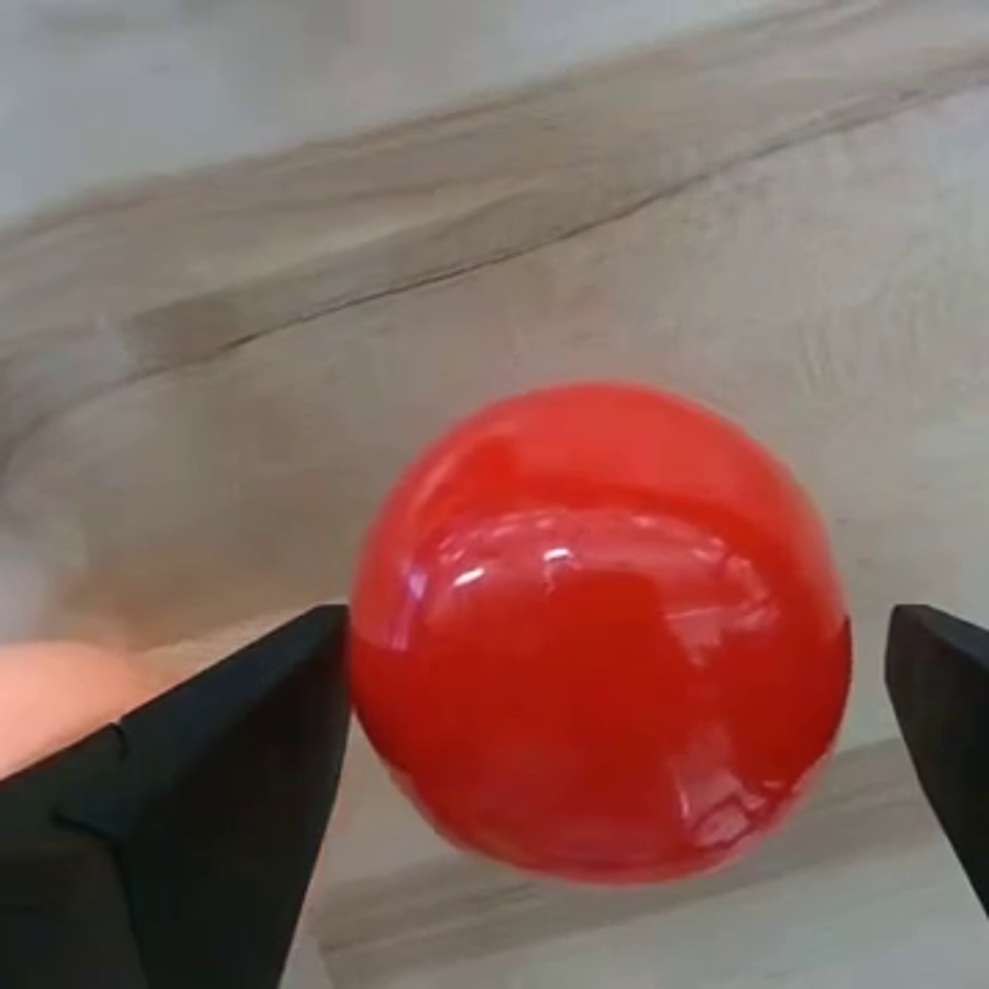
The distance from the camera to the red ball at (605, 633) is 89 mm.
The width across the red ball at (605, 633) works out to 54 mm.
